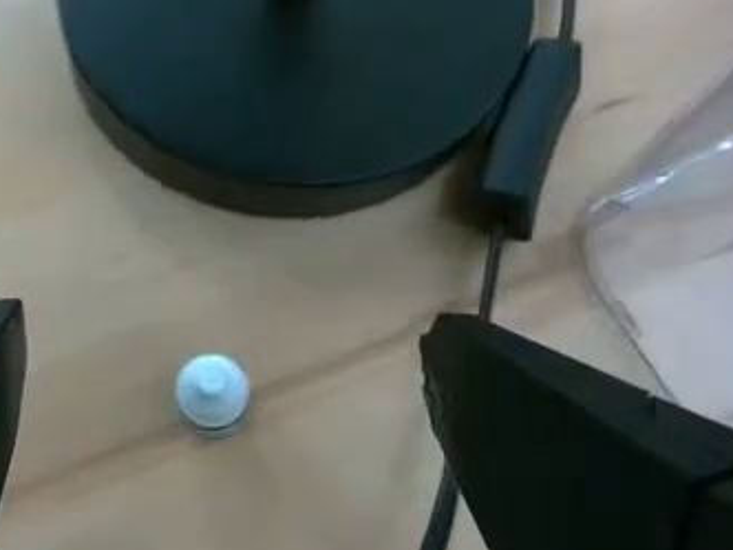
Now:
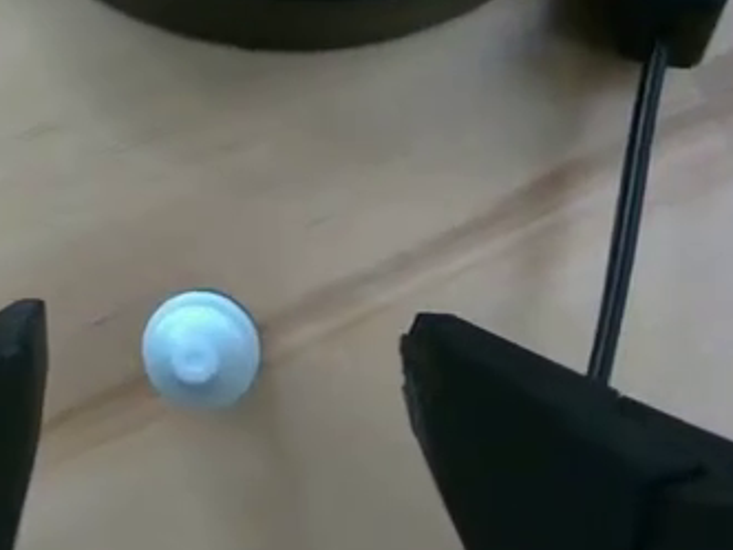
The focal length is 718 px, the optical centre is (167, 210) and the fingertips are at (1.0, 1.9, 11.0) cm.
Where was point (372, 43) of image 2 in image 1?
[327, 215]
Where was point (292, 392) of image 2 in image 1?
[272, 441]
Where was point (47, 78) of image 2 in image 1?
[118, 225]
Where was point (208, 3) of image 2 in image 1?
[225, 184]
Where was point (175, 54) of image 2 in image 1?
[202, 215]
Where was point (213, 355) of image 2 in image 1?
[224, 382]
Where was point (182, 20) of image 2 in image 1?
[207, 194]
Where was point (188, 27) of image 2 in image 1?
[211, 198]
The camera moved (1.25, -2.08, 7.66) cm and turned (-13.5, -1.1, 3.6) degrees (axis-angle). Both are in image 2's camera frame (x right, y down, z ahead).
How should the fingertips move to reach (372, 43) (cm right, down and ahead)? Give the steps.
Same point in image 1: (327, 215)
Lens distortion: small
With the camera's turn undone = (327, 215) rotated by (13.5, 1.1, -3.6) degrees = (341, 32)
Parallax in x = 341 - 372 = -31 px
Pixels from centre = 341 - 167 = 174 px
Depth = (focal length * move right - pixels from centre * move ahead) / parallax = (718 * 1.25 - 174 * 7.66) / (-31) = (897.5 - 1332.84) / (-31) = -435.34 / (-31) = 14.0 cm
Right of the camera = (x - centre x) * depth / focal length = (372 - 167) * 14.0 / 718 = 4.0 cm
Down from the camera = (y - centre y) * depth / focal length = (43 - 210) * 14.0 / 718 = -3.3 cm
From the fingertips = (right, down, depth) - fingertips = (4.0, -3.3, 14.0) - (1.0, 1.9, 11.0) = (3.0, -5.2, 3.0) cm
If I closed now, would that point be between the fingertips? no
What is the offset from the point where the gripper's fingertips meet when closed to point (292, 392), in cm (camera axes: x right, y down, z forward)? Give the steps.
Same point in image 1: (272, 441)
Lens distortion: small
With the camera's turn undone = (272, 441) rotated by (13.5, 1.1, -3.6) degrees = (290, 258)
Parallax in y = 258 - 392 = -134 px
Pixels from centre = 258 - 210 = 48 px
Depth = (focal length * move down - pixels from centre * move ahead) / parallax = (718 * (-2.08) - 48 * 7.66) / (-134) = (-1493.44 - 367.68) / (-134) = -1861.12 / (-134) = 13.9 cm
Right of the camera = (x - centre x) * depth / focal length = (292 - 167) * 13.9 / 718 = 2.4 cm
Down from the camera = (y - centre y) * depth / focal length = (392 - 210) * 13.9 / 718 = 3.5 cm
From the fingertips = (right, down, depth) - fingertips = (2.4, 3.5, 13.9) - (1.0, 1.9, 11.0) = (1.4, 1.6, 2.9) cm
If I closed now, would that point be between the fingertips? no
